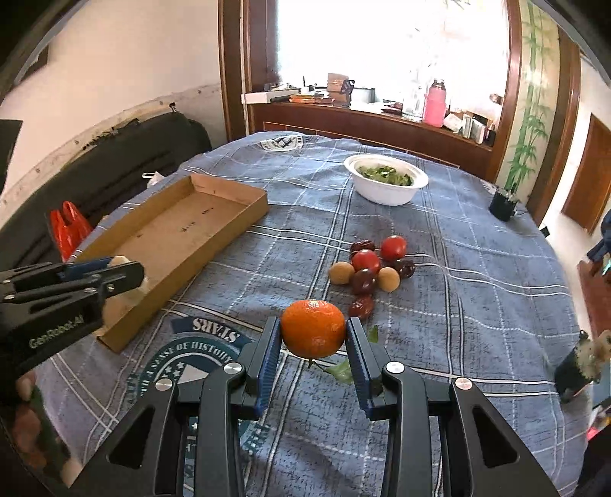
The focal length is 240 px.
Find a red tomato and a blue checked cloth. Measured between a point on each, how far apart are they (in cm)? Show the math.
Red tomato: pixel (393, 249), depth ≈ 26.9 cm
Blue checked cloth: pixel (484, 309), depth ≈ 22.6 cm
Gap across the image ≈ 13.5 cm
Depth gap = 26.9 - 22.6 = 4.3 cm
Total distance = √(gap across the image² + depth gap²) = √(13.5² + 4.3²) = 14.2 cm
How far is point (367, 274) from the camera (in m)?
0.236
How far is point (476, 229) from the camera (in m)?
0.342
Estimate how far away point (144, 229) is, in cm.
33.2
